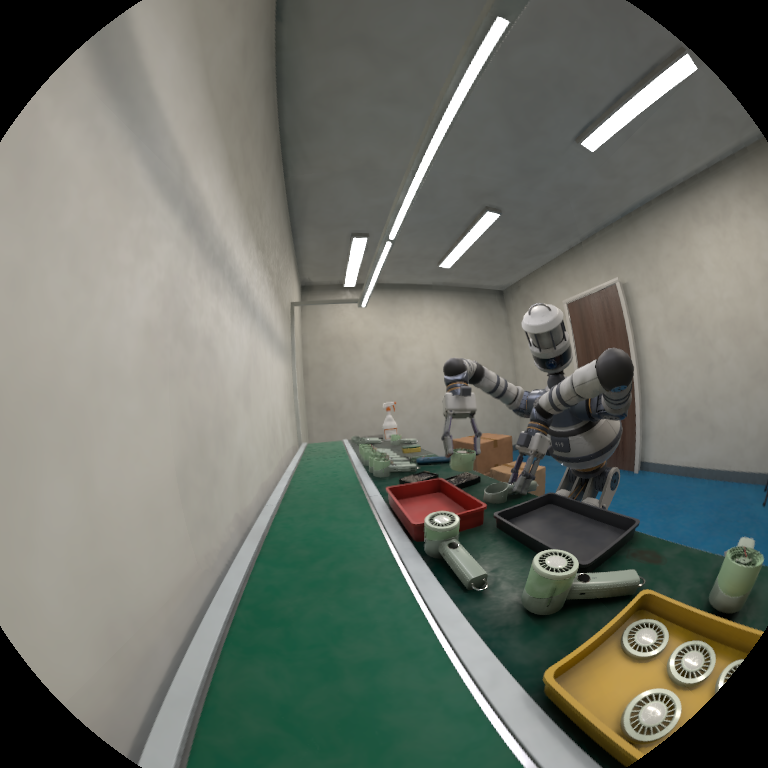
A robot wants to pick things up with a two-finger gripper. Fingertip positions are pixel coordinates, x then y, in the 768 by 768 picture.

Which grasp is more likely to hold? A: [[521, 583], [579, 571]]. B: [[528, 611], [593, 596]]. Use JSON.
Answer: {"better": "A", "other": "misses"}

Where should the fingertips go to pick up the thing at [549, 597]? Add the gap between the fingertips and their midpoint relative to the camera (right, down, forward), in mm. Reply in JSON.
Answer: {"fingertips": [[522, 582], [585, 570]], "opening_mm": 89, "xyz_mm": [215, 243, 236]}

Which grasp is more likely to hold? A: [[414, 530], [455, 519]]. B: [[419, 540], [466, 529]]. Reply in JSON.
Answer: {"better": "B", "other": "slips"}

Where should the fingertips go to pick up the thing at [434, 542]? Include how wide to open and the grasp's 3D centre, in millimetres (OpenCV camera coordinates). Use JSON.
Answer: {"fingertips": [[420, 542], [466, 530]], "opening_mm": 88, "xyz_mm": [105, 264, 416]}

